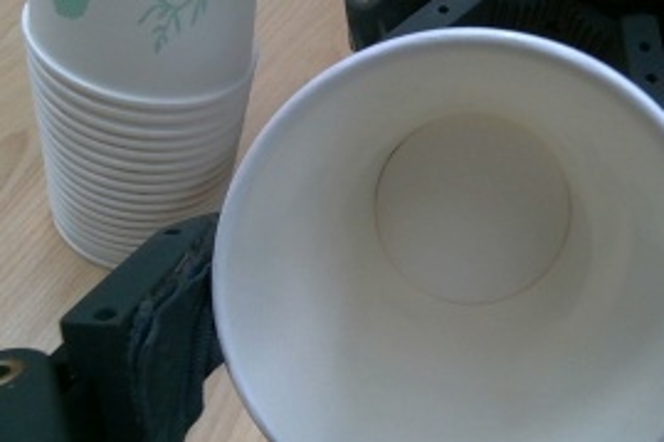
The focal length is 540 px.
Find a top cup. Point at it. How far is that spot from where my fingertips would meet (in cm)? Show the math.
Where the fingertips would meet: at (427, 246), depth ≈ 11.2 cm
Top cup: at (141, 8), depth ≈ 14.1 cm
Forward = object depth − fingertip depth = 14.1 − 11.2 = 2.9 cm
Right of the fingertips ≈ -7.3 cm
Down from the fingertips ≈ -6.3 cm
Total distance = √(forward² + right² + down²) = √(2.9² + (-7.3)² + (-6.3)²) = 10.1 cm
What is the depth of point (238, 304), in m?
0.080
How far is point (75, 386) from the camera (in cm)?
6.7
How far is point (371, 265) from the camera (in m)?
0.127
